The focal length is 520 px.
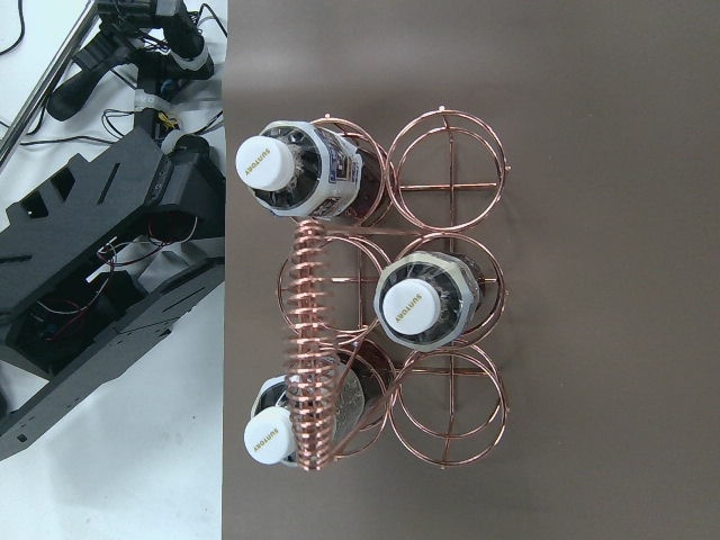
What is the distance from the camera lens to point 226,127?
1.698ft

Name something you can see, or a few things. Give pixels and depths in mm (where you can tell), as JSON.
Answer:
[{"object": "coiled wire handle", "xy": [311, 336]}, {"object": "corner tea bottle", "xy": [296, 171], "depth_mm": 312}, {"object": "basket", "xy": [450, 181], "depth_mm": 485}, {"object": "end tea bottle", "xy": [270, 438], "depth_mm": 300}]

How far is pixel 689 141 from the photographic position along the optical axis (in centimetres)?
44.7

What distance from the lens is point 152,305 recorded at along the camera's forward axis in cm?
49.8

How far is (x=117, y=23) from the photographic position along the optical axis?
20.83 inches

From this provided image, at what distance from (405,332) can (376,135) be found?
0.879 feet

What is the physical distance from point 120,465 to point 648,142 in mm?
697

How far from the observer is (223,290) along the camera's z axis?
634 millimetres

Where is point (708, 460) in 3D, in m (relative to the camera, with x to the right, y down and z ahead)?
(0.305, 0.165, 0.456)

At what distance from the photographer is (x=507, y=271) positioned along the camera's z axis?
0.482m

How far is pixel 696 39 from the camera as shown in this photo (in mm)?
441

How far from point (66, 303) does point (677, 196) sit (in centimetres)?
60.6

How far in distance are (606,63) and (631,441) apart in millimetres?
336

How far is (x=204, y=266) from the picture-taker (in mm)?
514

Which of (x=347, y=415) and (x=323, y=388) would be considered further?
(x=347, y=415)

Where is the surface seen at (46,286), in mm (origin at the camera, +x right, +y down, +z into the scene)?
(-288, 12, 480)

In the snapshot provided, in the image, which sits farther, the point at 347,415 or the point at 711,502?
the point at 711,502

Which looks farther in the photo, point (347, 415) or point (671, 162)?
point (671, 162)
